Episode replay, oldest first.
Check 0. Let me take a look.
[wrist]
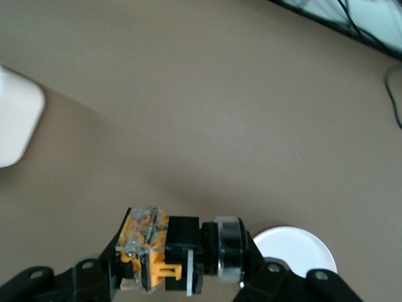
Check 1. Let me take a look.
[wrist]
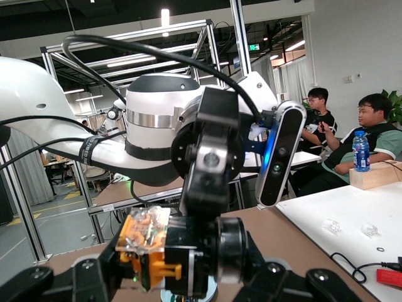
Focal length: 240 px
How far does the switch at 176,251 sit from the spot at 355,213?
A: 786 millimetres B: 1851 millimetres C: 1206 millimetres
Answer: C
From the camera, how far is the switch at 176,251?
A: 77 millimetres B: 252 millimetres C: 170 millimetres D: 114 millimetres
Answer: D
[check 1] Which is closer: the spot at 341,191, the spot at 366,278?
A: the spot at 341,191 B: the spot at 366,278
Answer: B
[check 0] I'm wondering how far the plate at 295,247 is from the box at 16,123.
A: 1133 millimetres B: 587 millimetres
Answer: B
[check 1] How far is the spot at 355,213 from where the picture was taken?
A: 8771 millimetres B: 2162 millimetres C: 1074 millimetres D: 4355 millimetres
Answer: C
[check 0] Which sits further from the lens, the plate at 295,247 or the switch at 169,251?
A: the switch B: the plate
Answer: B
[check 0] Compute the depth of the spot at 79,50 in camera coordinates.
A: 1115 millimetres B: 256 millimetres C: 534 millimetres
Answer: C
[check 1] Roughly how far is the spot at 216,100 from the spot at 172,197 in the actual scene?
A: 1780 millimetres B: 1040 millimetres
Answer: A
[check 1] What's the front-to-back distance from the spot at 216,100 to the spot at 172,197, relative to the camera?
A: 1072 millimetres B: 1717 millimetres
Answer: B
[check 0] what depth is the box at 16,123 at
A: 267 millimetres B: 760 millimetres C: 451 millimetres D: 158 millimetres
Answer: C
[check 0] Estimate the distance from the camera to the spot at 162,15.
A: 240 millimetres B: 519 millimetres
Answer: B
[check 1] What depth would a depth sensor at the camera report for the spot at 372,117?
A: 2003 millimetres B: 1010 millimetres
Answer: A
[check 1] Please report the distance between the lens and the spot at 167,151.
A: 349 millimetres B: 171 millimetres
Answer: A
